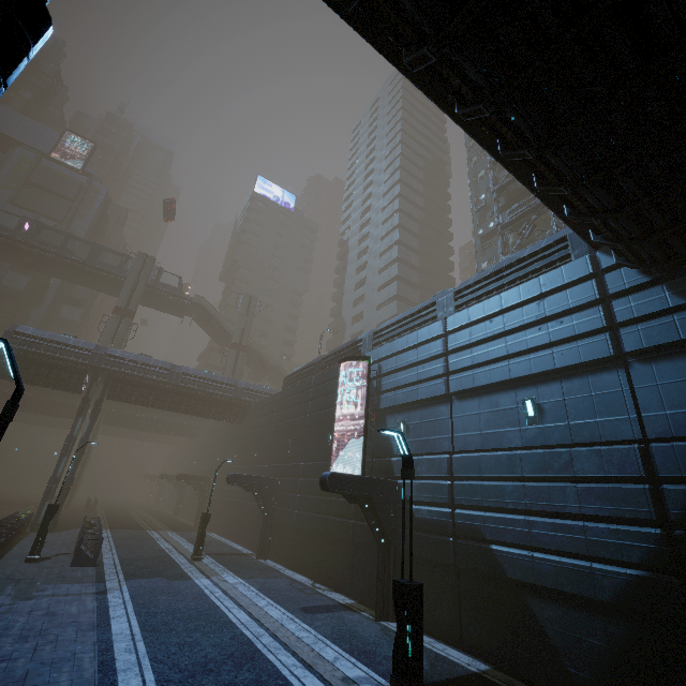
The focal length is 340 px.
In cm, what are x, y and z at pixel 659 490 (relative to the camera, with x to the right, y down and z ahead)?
(769, 358, 833)

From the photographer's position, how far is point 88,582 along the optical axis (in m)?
14.1

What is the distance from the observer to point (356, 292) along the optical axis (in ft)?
175

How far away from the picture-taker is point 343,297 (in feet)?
185

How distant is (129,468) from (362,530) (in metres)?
78.7

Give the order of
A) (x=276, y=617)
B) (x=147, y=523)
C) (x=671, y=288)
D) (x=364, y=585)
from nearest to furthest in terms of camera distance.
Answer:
(x=671, y=288) → (x=276, y=617) → (x=364, y=585) → (x=147, y=523)

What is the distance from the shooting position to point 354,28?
646 centimetres

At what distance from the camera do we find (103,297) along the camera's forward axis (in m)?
69.4

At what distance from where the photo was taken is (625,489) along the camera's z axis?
8539 millimetres

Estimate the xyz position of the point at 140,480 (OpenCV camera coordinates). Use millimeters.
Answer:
(-44695, 30469, 75875)

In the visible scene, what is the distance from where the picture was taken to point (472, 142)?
135 feet

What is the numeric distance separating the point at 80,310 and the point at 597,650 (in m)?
65.1

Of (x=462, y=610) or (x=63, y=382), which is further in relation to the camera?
(x=63, y=382)

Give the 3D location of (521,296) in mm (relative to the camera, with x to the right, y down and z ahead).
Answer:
(6569, -1716, 12625)

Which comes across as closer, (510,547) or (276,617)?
(510,547)

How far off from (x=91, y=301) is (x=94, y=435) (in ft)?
84.9

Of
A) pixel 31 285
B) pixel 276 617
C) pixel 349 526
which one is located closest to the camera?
pixel 276 617

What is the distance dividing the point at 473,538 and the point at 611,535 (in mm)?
4139

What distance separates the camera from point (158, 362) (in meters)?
31.0

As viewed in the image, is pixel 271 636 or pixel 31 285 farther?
pixel 31 285

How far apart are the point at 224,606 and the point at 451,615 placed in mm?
8204

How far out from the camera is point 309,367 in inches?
1057

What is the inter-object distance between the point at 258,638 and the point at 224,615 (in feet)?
7.45
